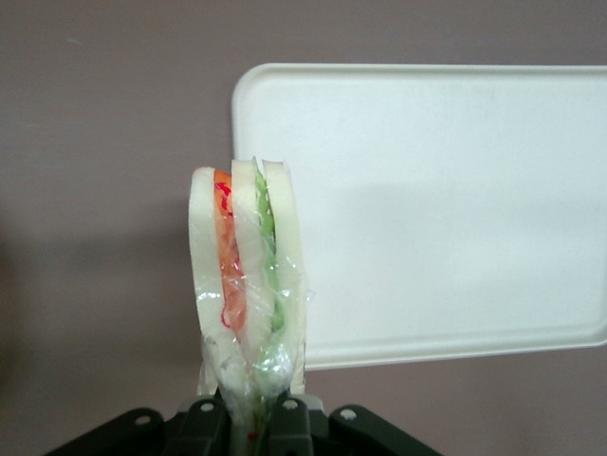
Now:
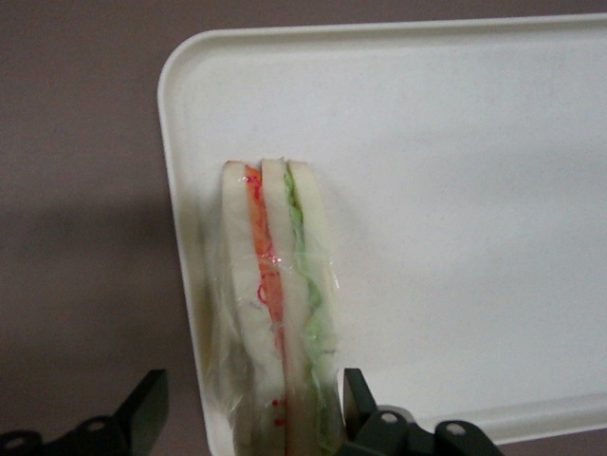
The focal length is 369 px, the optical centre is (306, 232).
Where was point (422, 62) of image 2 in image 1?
[403, 89]
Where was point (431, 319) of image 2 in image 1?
[406, 266]
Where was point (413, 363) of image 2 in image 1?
[393, 297]
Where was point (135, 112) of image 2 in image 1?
[214, 113]
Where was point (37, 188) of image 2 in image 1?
[147, 159]
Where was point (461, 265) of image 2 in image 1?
[428, 228]
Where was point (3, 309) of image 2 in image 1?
[116, 239]
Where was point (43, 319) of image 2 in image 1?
[141, 249]
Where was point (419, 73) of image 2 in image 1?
[401, 96]
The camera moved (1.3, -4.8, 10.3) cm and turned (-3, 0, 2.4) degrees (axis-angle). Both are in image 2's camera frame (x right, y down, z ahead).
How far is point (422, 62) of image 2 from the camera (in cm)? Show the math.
In image 1: (403, 89)
Lens distortion: small
Corrected for the turn = (403, 89) rotated by (3, 0, -2.4) degrees = (399, 62)
Disparity in x = 399 - 422 = -23 px
Pixels from centre = 399 - 306 = 93 px
Depth = (focal length * move right - pixels from centre * move ahead) / disparity = (369 * 1.3 - 93 * 10.3) / (-23) = (479.7 - 957.9) / (-23) = -478.2 / (-23) = 20.8 cm
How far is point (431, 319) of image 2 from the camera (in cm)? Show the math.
In image 1: (406, 266)
Lens distortion: small
Corrected for the turn = (406, 266) rotated by (3, 0, -2.4) degrees = (407, 242)
Disparity in y = 242 - 319 = -77 px
Pixels from centre = 242 - 232 = 10 px
Depth = (focal length * move down - pixels from centre * move ahead) / disparity = (369 * (-4.8) - 10 * 10.3) / (-77) = (-1771.2 - 103) / (-77) = -1874.2 / (-77) = 24.3 cm
